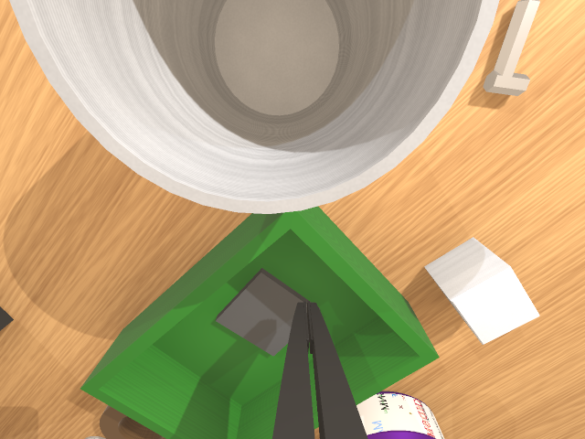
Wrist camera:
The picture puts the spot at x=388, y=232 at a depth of seventeen centimetres.
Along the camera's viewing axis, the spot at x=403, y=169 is fifteen centimetres out.
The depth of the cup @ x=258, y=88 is thirteen centimetres.
